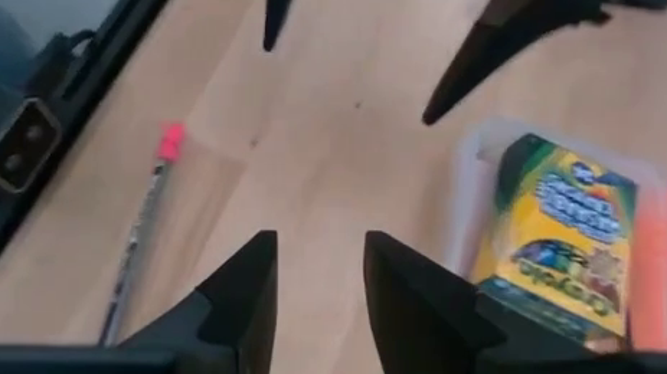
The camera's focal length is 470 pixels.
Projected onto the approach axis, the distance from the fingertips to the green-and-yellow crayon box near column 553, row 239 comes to 12.9 centimeters.
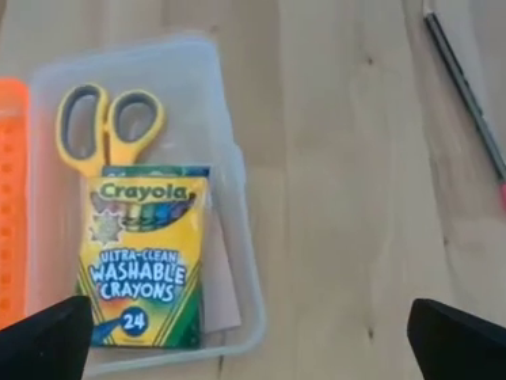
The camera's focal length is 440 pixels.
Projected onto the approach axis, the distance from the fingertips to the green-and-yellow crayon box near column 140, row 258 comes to 13.1 centimeters.
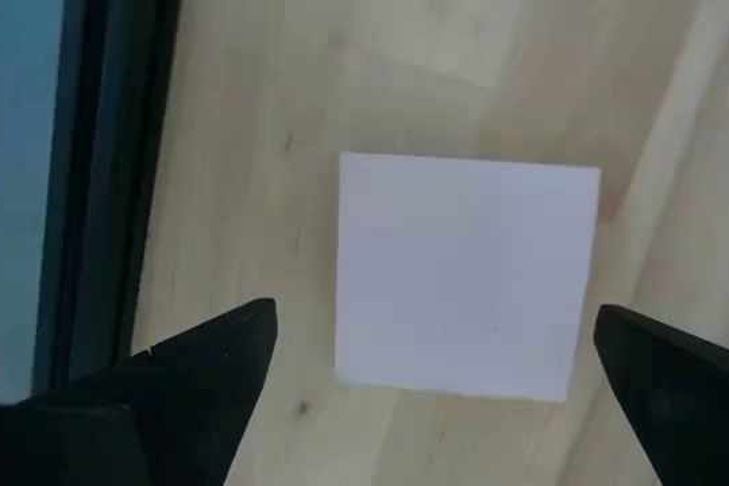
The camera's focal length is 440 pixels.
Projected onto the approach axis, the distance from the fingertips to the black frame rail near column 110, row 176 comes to 4.0 centimeters.
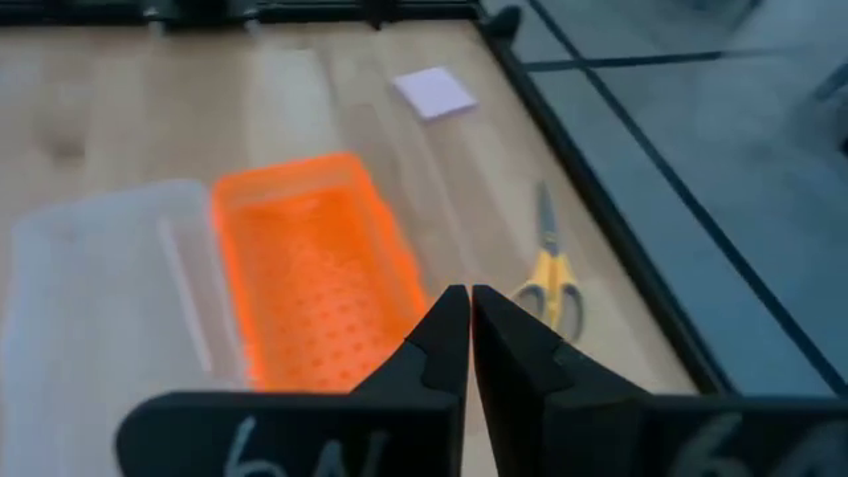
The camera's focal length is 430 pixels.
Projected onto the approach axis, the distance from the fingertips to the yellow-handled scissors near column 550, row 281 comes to 27.2 centimeters.
